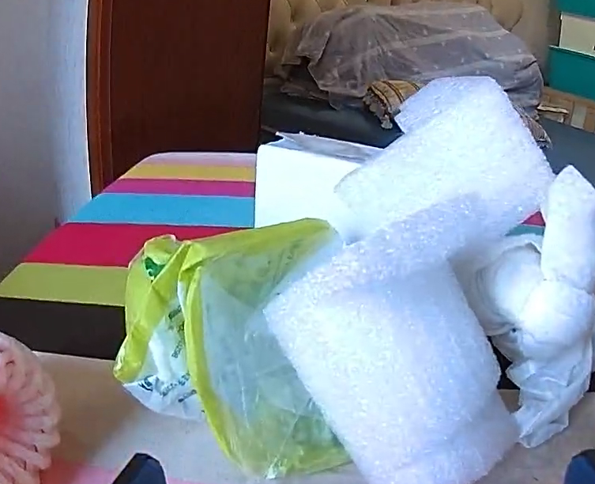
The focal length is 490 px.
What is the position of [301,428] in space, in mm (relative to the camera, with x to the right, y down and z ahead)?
(0, 61, 154)

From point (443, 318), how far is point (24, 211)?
60.07 inches

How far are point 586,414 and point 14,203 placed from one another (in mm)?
1548

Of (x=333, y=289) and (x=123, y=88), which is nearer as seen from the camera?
(x=333, y=289)

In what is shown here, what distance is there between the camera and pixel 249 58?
2.383ft

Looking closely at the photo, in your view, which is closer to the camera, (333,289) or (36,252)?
(333,289)

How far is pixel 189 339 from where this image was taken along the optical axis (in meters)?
0.14

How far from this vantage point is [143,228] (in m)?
0.35

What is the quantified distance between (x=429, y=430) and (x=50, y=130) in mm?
1392

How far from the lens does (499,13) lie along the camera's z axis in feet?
8.64

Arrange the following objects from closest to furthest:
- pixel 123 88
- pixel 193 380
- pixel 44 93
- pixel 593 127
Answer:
1. pixel 193 380
2. pixel 123 88
3. pixel 44 93
4. pixel 593 127

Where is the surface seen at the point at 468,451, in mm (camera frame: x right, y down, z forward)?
(52, 63, 133)

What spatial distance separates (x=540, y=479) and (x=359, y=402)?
3.55 inches

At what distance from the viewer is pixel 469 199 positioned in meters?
0.12

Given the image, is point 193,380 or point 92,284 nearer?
point 193,380

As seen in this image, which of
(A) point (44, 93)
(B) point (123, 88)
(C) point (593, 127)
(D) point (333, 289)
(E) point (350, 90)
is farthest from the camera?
(C) point (593, 127)

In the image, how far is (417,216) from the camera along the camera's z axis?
0.12 meters

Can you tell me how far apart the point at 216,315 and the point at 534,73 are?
238.3 cm

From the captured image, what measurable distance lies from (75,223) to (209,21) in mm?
429

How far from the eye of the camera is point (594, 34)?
9.182 ft

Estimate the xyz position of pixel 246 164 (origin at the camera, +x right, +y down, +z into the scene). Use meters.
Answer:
(-0.052, -0.079, 0.494)

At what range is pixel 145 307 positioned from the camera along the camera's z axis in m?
0.15

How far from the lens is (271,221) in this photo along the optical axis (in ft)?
0.70
